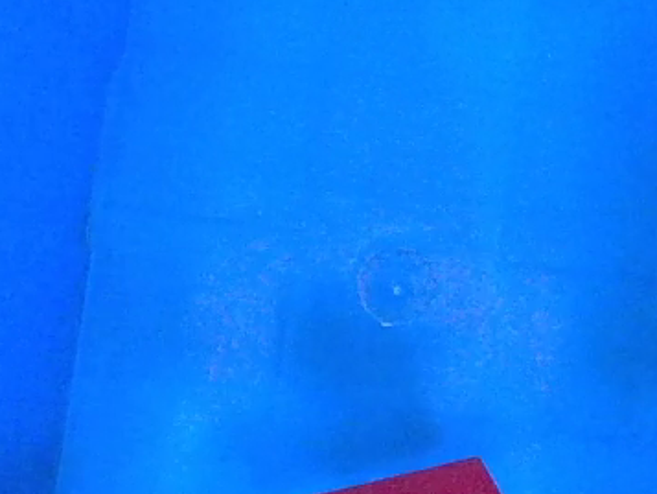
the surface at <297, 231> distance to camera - 14.8 centimeters
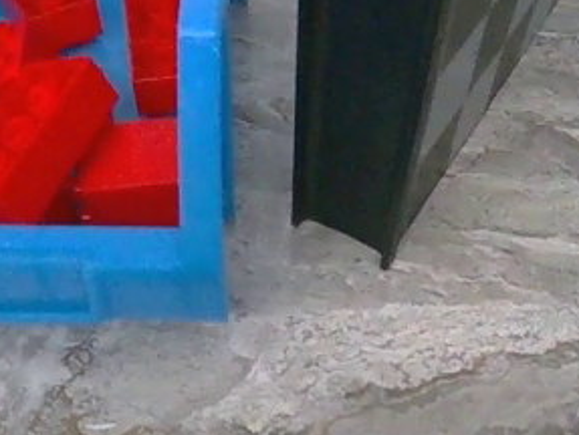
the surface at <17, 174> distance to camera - 26.5 centimeters
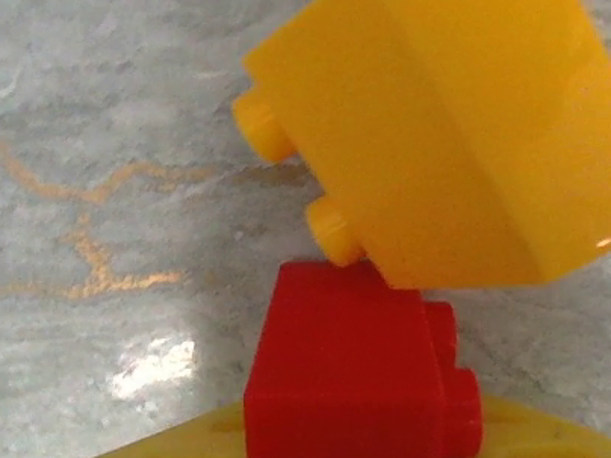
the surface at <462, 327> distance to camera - 8.8 centimeters
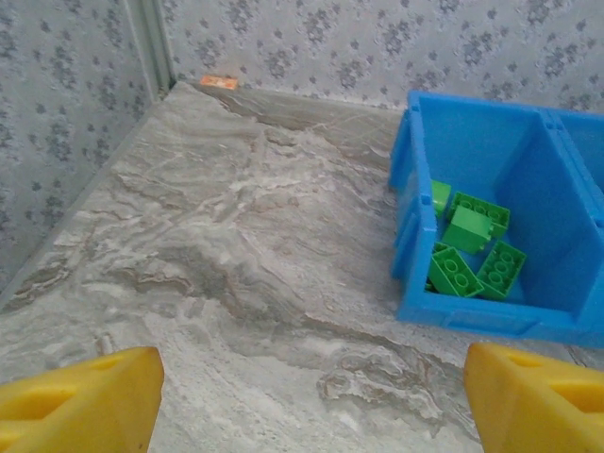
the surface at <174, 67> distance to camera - 62.3 centimeters
